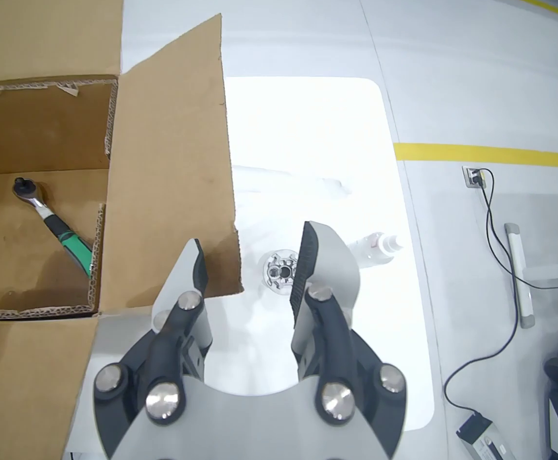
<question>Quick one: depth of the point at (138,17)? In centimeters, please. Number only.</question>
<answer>117.3</answer>
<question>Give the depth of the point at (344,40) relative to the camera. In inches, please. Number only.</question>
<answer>52.1</answer>
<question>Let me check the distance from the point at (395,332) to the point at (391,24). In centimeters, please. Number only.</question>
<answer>184.5</answer>
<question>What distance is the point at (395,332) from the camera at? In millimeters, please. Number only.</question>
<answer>351</answer>
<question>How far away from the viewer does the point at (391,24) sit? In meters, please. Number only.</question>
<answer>1.408</answer>
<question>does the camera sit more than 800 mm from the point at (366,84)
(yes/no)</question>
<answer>no</answer>
